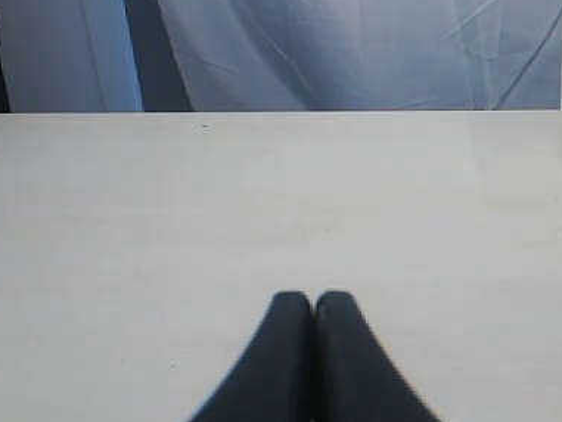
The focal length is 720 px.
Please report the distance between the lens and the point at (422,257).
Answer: 48.2 centimeters
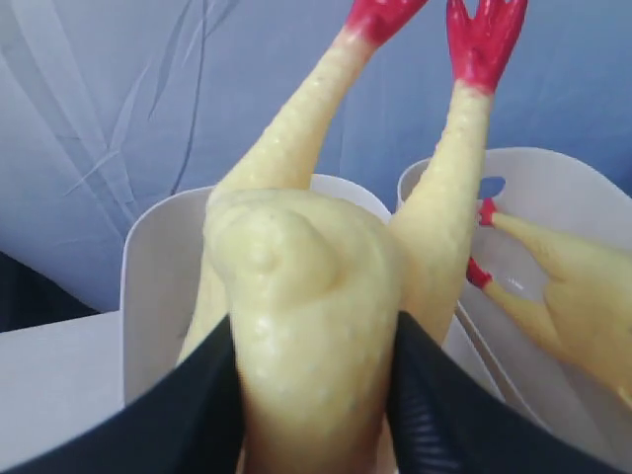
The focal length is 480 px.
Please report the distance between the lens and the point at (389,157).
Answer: 61.2 centimeters
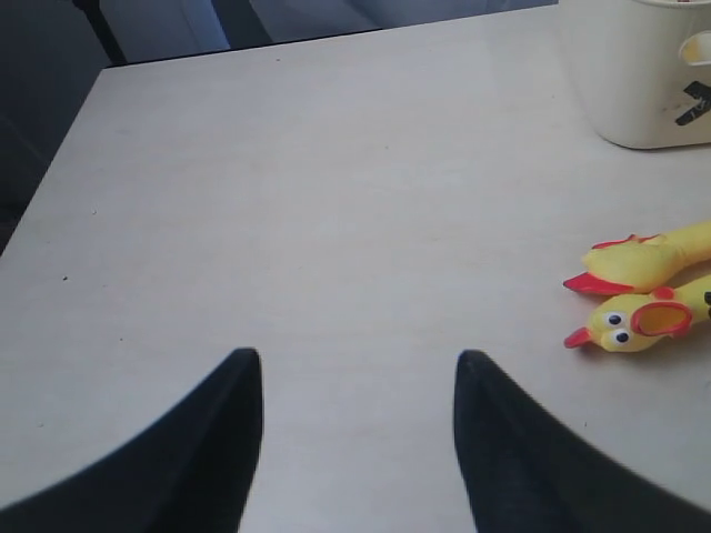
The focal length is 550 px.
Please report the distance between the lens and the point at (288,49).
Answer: 68.2 centimeters
